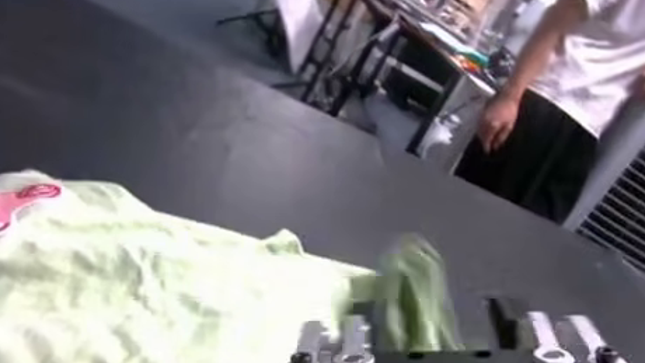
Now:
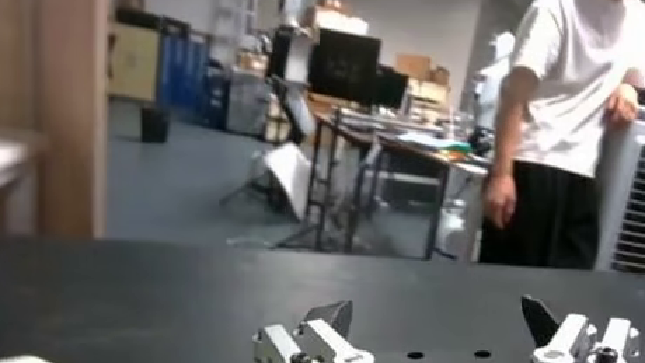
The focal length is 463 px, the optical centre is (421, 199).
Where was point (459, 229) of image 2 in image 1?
[445, 141]
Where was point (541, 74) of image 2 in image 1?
[593, 10]
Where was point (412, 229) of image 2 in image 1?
[401, 125]
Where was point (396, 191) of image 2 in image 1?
[397, 82]
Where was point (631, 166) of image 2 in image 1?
[639, 143]
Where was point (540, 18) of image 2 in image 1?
out of view
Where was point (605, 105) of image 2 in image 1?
[641, 70]
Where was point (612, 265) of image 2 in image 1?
[578, 230]
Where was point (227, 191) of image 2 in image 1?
[228, 14]
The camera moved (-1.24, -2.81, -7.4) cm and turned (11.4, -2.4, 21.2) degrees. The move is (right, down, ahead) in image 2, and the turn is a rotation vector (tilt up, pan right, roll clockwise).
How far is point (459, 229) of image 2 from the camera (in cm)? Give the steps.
Match in image 1: (445, 141)
Lens distortion: small
Without the rotation = (445, 141) rotated by (-11.4, 2.4, -21.2) degrees = (458, 223)
Disparity in y = 223 - 229 = -6 px, too small to triangulate
Depth ≈ 300.9 cm
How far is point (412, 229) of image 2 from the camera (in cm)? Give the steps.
Match in image 1: (401, 125)
Lens distortion: small
Without the rotation = (401, 125) rotated by (-11.4, 2.4, -21.2) degrees = (412, 224)
Disparity in y = 224 - 229 = -5 px, too small to triangulate
Depth ≈ 362.5 cm
